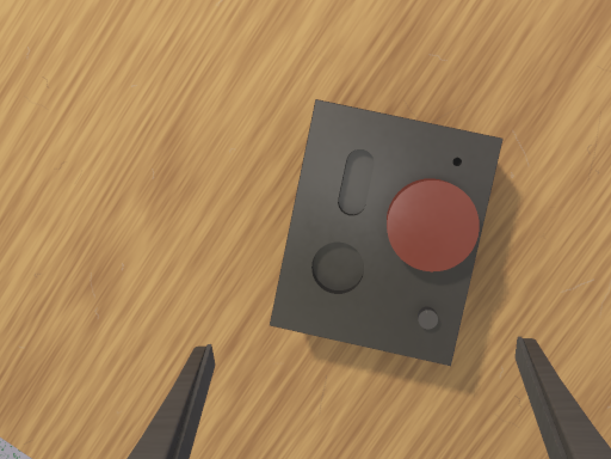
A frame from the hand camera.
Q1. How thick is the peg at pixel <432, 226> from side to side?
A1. 1.9 inches

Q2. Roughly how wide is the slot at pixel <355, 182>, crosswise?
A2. 0.6 inches

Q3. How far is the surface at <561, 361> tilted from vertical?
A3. 90°

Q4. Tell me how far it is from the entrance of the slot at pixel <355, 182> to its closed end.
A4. 0.3 inches

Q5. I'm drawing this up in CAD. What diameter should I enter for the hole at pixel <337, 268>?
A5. 1.2 inches

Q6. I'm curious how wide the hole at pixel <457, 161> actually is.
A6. 0.2 inches

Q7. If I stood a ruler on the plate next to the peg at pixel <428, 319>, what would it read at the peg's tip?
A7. 0.3 inches

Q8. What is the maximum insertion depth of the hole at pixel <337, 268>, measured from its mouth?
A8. 0.3 inches

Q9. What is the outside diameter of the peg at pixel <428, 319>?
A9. 0.4 inches

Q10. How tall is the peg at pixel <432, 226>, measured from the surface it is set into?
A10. 0.8 inches

